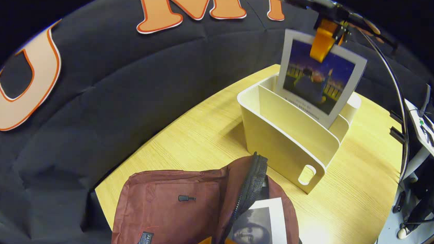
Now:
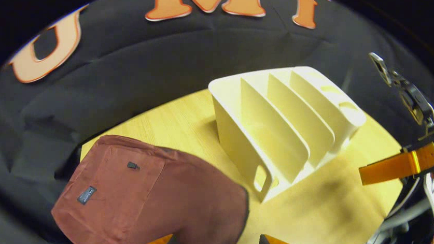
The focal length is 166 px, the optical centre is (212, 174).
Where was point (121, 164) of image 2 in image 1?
[170, 200]
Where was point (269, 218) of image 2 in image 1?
[318, 204]
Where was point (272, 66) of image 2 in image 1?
[255, 64]
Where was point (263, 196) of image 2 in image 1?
[311, 187]
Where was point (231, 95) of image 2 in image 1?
[252, 104]
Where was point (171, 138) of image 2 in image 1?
[197, 158]
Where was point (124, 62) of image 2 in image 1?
[122, 88]
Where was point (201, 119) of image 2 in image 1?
[217, 132]
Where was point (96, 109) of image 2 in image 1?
[101, 146]
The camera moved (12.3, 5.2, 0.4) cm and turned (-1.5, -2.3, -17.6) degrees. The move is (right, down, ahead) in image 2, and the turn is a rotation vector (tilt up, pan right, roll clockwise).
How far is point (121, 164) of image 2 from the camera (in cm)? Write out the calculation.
Same point in image 1: (170, 200)
Lens distortion: too large to triangulate
Estimated depth: about 35.0 cm
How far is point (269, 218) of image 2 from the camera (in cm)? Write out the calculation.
Same point in image 1: (318, 204)
Lens distortion: too large to triangulate
Estimated depth: about 33.3 cm
